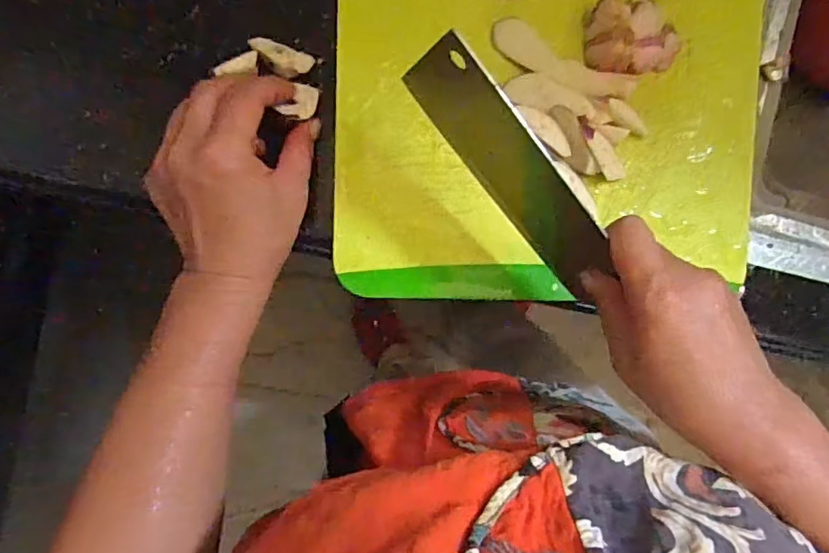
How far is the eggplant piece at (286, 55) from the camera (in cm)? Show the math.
Edges: (248, 41), (314, 67)
Physical size ≈ 4.3 cm
Size in the image = √((314 - 248)² + (67 - 41)²) = 71 px
Focal length ≈ 550 px
Distance = focal length · physical size / size in the image = 550 · 4.3 / 71 = 33.3 cm
